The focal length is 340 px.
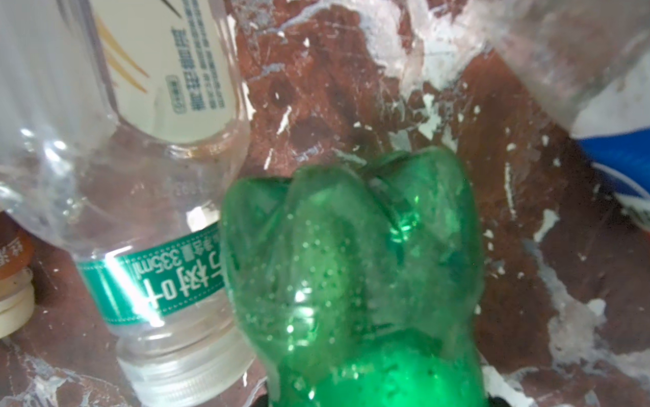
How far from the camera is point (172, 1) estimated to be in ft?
0.29

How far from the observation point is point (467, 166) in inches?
4.08

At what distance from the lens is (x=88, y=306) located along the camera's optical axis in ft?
0.57

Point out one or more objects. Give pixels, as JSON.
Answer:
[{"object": "green bottle", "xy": [355, 277]}]

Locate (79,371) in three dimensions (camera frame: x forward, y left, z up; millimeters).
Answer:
(185, 117, -76)

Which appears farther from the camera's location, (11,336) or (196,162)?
(11,336)

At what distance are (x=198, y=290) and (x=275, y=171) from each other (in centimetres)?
4.5

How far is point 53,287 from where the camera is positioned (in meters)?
0.18

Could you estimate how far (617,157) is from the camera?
0.198ft

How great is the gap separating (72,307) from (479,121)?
19.3 cm

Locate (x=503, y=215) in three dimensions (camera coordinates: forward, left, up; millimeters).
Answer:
(102, -57, -4)

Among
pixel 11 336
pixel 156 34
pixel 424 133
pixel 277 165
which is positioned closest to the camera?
pixel 156 34

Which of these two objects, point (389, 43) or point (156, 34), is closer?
point (156, 34)

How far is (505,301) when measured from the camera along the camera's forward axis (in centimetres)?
10.5

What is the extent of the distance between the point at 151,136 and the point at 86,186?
0.055 feet

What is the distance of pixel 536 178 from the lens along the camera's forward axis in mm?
96

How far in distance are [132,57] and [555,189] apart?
0.374 ft

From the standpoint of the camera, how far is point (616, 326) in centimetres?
9.4
